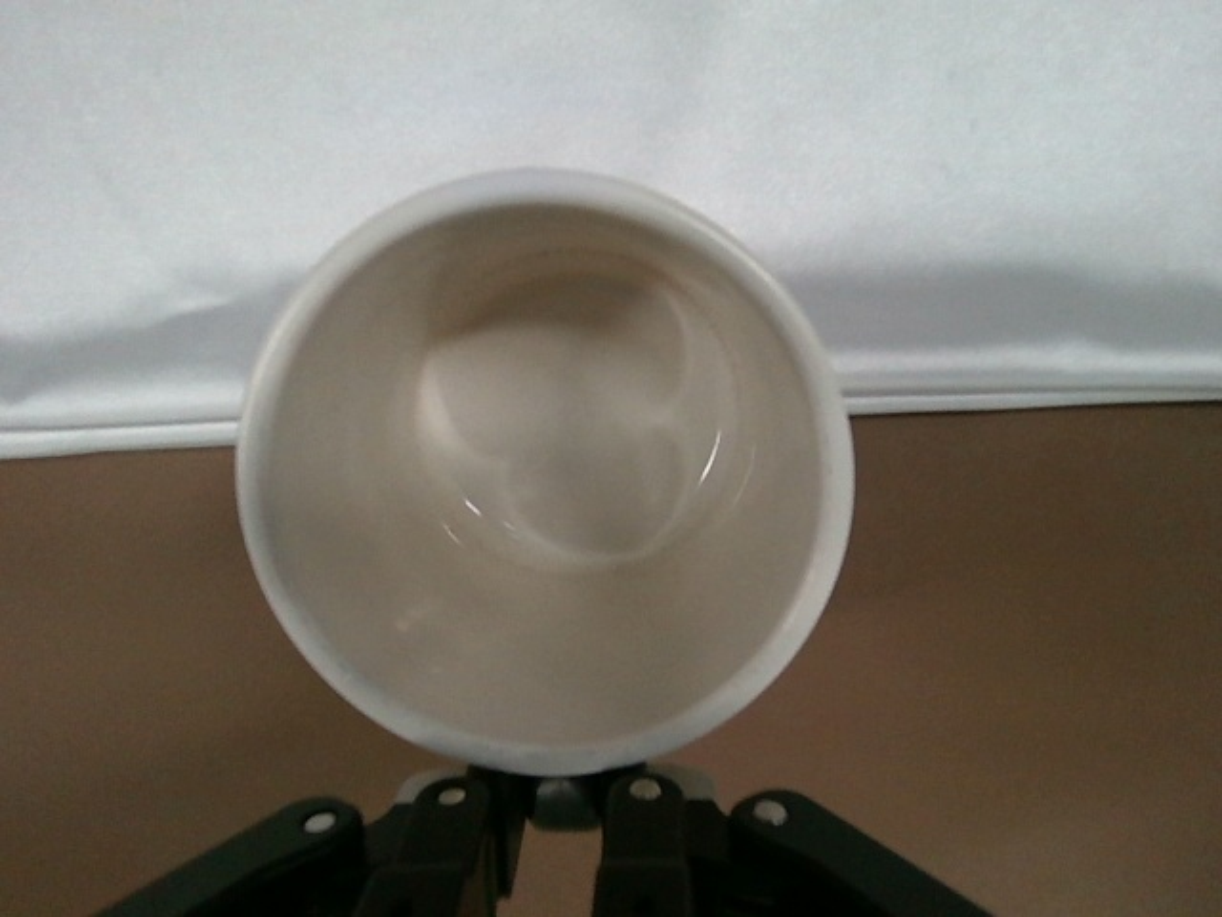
Ignore everything else; how wide is the mug?
(a) 9.5 centimeters
(b) 2.1 centimeters
(c) 1.0 centimeters
(d) 4.5 centimeters
a
